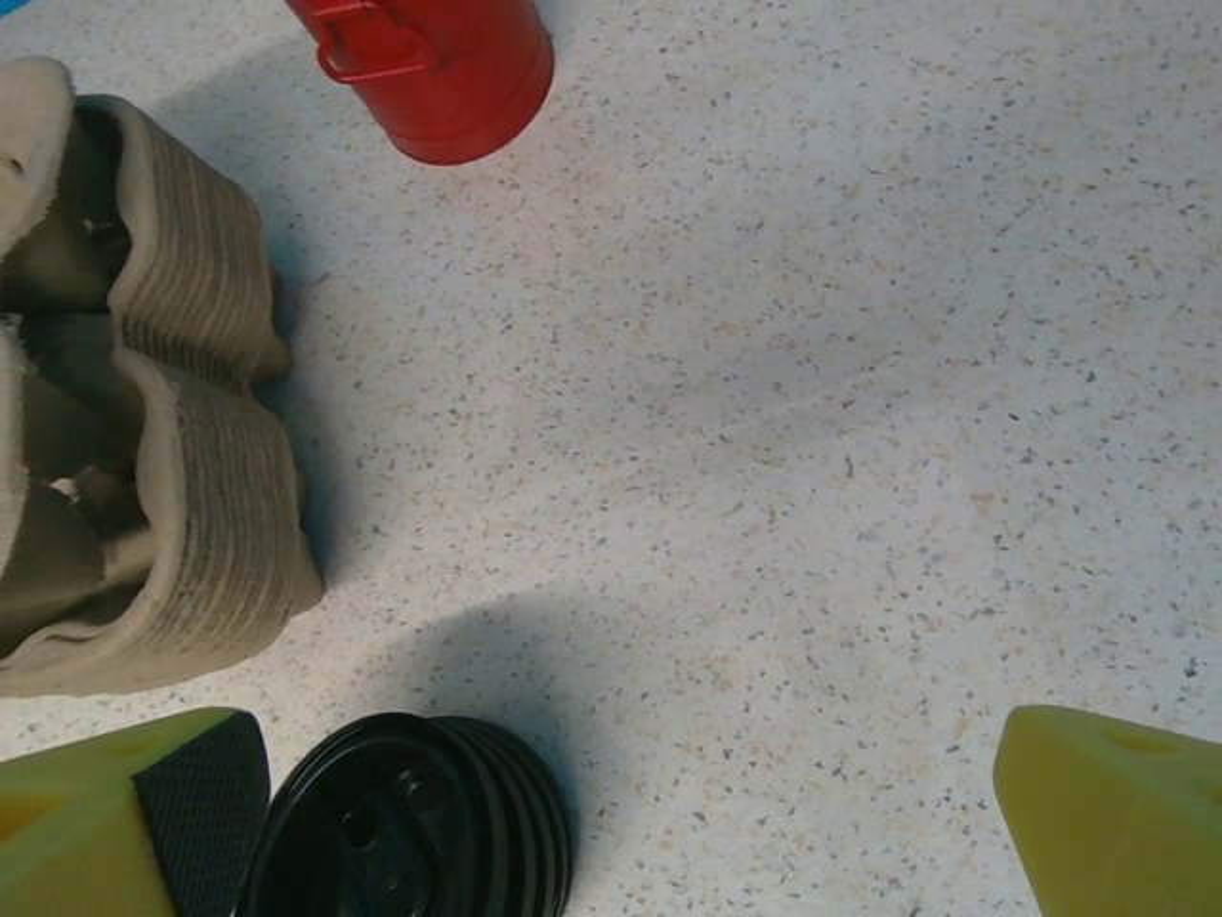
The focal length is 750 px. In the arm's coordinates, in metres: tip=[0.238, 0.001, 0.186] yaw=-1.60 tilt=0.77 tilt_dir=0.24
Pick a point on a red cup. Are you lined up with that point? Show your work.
Red cup: pixel (451, 75)
Spot straight below the gripper: (752, 701)
Offset right in the image ~ -0.102 m
Offset up in the image ~ 0.241 m
Image right, in the arm's axes = (cos(yaw), sin(yaw)) = (cos(-1.60), sin(-1.60)) = (-0.029, -1.000)
Image up, in the arm's axes = (-sin(yaw), cos(yaw)) = (1.000, -0.029)
Move = offset right * image right + offset up * image up = -0.102 * (-0.029, -1.000) + 0.241 * (1.000, -0.029) = (0.244, 0.095) m
New position = tip + move = (0.238, 0.001) + (0.244, 0.095) = (0.482, 0.096) m
Length of the move = sqrt(0.244**2 + 0.095**2) = 0.262 m
Lined up (within 0.02 m)? 0.262 >= 0.02, so no
